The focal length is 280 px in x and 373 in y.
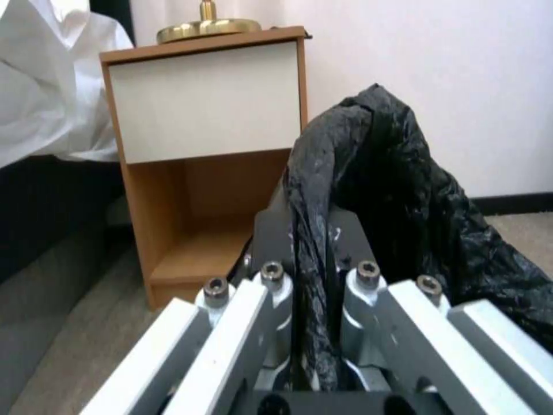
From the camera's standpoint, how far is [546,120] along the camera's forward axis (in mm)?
784

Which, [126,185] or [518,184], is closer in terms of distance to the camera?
[126,185]

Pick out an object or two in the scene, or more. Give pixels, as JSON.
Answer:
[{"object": "black bag", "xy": [404, 190]}]

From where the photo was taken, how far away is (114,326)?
0.636 m

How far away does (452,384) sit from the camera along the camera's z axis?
0.198 ft

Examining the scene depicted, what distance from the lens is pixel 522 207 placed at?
0.849 metres

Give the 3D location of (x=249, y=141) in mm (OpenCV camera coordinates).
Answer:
(-48, -95, 549)

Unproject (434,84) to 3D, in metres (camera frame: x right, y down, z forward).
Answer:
(0.454, -0.260, 0.787)

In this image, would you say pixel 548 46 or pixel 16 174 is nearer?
pixel 16 174

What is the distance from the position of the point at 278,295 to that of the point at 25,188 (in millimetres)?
546

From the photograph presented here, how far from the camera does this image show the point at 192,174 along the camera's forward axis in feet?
2.900

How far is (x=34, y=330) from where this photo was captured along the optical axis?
549 mm

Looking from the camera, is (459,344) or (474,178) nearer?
(459,344)

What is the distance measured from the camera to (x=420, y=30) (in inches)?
29.72

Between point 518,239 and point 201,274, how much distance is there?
0.851 meters

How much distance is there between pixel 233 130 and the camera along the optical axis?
54.5 cm

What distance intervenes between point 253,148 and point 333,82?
0.382 meters

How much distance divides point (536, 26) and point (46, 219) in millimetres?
1180
